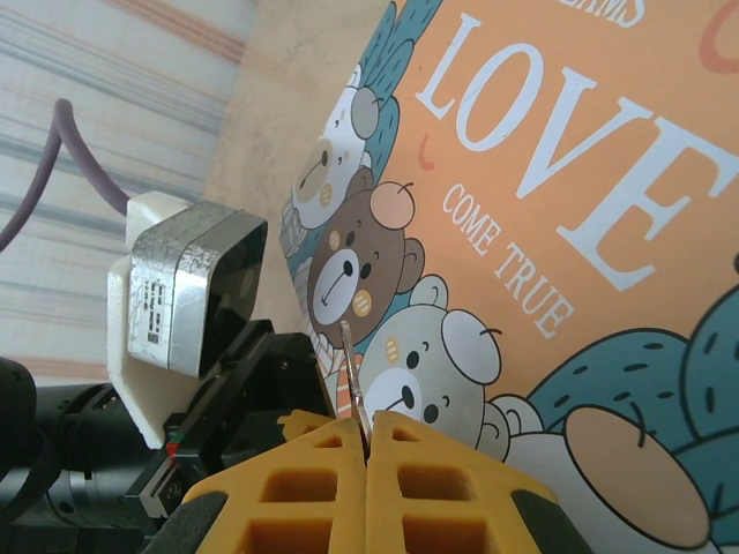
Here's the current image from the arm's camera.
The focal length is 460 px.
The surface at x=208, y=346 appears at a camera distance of 5 in.
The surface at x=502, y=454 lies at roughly 6 in from the camera.
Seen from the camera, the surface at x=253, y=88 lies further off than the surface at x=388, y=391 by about 12 in.
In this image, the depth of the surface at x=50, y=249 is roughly 24 in.
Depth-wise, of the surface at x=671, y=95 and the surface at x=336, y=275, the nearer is the surface at x=671, y=95.
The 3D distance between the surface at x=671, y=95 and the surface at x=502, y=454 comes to 5 in.
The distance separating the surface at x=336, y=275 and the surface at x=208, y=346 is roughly 6 in.
